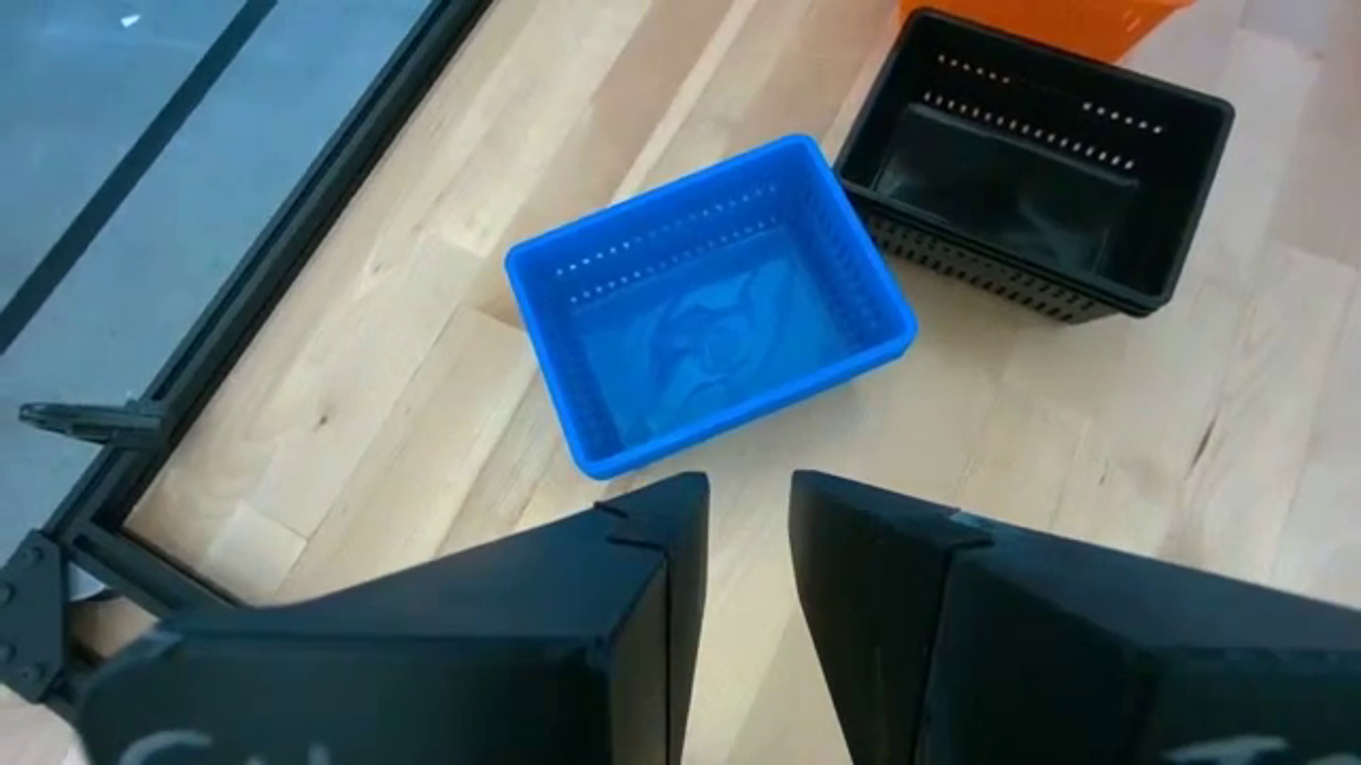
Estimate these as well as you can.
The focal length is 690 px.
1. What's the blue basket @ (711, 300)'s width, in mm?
154 mm
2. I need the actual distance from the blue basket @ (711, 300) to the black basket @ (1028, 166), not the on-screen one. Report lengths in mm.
198 mm
